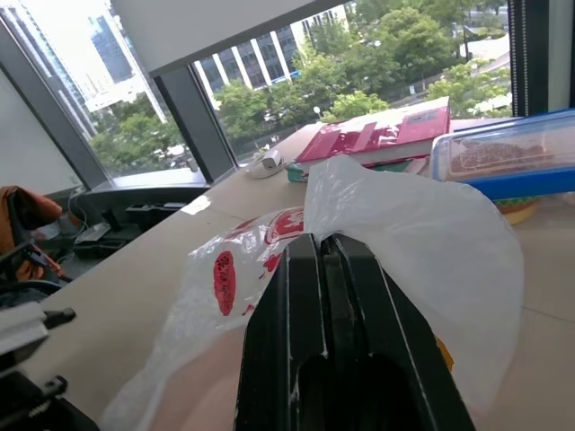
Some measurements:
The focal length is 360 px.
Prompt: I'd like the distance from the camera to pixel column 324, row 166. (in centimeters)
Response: 13.3

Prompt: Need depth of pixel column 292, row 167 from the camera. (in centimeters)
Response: 65.5

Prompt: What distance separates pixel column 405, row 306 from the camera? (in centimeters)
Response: 6.5

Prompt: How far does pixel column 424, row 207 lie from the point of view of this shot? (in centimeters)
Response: 11.4

